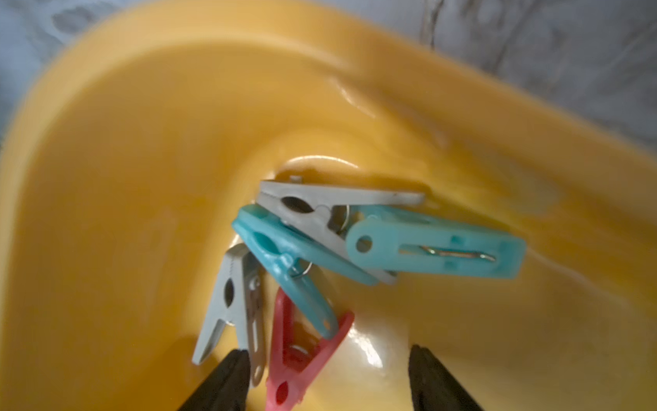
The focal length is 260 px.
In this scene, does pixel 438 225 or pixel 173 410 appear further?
pixel 173 410

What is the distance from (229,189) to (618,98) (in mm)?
131

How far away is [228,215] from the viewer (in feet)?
0.35

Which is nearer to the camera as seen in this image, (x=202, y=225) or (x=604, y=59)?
(x=604, y=59)

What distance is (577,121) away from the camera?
3.15 inches

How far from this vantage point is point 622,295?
8.4 centimetres

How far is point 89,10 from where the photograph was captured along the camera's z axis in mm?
111

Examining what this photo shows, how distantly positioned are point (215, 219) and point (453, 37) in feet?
0.35

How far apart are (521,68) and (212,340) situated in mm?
147

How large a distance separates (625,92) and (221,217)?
14.0 cm

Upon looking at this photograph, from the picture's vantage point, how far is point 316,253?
9.0 centimetres

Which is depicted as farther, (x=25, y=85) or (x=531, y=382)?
(x=25, y=85)

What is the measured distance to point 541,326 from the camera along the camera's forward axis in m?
0.09

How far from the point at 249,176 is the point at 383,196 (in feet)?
0.17

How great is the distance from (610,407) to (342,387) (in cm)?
9.7

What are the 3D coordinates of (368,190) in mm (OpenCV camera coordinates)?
(13, -4, 85)

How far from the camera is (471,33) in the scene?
84 millimetres

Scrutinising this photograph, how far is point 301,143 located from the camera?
0.09 metres

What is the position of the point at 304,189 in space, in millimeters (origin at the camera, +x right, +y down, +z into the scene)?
(-8, -5, 86)

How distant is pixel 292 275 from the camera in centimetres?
9.5

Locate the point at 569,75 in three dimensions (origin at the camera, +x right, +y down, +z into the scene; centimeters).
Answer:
(7.3, -3.7, 8.0)
